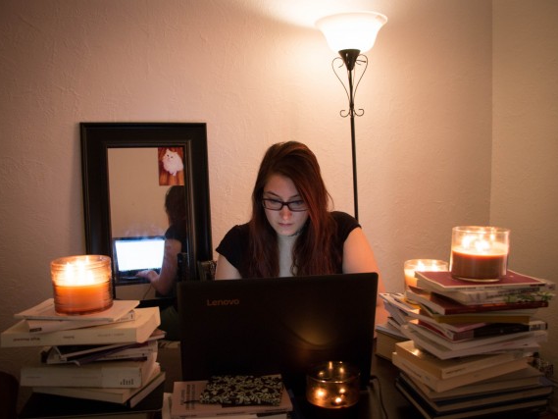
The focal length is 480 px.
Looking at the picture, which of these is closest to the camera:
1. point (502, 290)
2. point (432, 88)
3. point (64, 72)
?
point (502, 290)

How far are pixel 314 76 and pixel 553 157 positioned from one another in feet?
4.09

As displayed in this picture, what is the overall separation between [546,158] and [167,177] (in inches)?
73.7

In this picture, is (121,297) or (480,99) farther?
(480,99)

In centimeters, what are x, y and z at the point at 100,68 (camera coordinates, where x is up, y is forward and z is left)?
(65, 222, 83)

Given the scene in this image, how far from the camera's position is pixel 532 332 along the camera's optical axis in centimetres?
105

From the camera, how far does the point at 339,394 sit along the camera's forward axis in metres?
0.94

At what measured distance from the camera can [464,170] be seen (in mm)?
2739

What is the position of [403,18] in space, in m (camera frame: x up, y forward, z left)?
(1.03, 2.59, -0.67)

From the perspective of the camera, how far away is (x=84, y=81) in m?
2.21

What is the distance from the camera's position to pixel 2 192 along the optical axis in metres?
2.17

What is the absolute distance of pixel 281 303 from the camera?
1020 millimetres

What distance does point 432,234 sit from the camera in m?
2.74

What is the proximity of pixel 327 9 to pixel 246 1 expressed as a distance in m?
0.42

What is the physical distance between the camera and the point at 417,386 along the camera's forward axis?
1042 millimetres

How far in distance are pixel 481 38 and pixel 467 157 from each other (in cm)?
67

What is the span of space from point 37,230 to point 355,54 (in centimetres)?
168

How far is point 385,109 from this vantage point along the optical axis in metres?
2.60

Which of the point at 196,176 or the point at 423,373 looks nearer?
the point at 423,373

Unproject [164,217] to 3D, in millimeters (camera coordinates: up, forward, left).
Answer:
(-38, 2311, 553)

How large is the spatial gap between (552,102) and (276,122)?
1350 mm

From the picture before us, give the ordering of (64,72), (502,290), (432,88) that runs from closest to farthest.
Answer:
(502,290) < (64,72) < (432,88)
